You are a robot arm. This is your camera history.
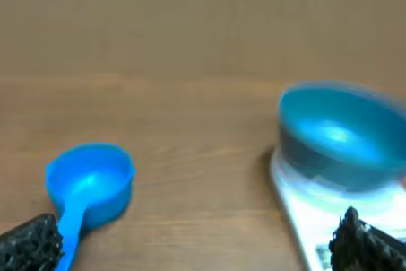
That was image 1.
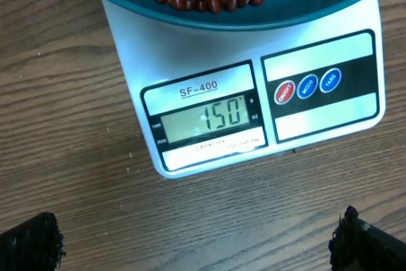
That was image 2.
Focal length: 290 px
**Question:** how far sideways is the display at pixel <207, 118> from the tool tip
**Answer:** 0.3cm to the right.

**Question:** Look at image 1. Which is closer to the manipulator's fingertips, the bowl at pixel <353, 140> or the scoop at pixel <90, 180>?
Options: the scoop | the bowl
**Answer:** the scoop

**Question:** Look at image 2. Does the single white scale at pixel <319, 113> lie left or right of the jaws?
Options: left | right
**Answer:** right

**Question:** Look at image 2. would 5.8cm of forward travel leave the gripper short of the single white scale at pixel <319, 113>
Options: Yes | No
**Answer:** Yes

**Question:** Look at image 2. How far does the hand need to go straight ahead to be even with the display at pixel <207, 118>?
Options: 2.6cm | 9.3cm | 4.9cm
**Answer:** 9.3cm

